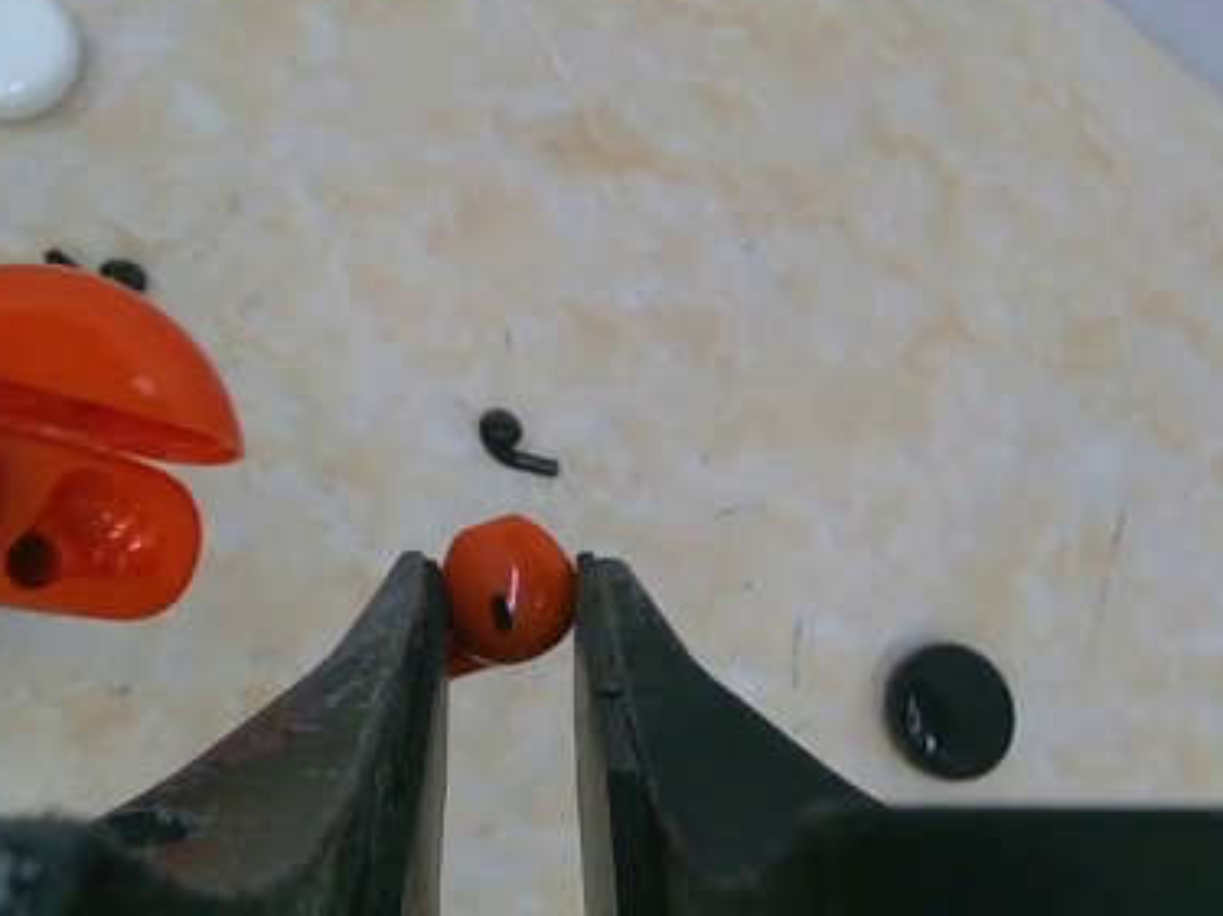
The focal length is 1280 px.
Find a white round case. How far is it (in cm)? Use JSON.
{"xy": [1, 47], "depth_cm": 41.4}
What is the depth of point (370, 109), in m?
0.470
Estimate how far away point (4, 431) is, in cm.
14.7
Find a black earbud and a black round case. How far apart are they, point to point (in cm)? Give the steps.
Black earbud: pixel (503, 444), depth ≈ 44.1 cm
Black round case: pixel (944, 709), depth ≈ 45.2 cm
Difference in the image plane ≈ 18.2 cm
Depth difference = 45.2 - 44.1 = 1.1 cm
Total distance = √(difference in the image plane² + depth difference²) = √(18.2² + 1.1²) = 18.2 cm
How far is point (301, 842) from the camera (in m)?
0.069
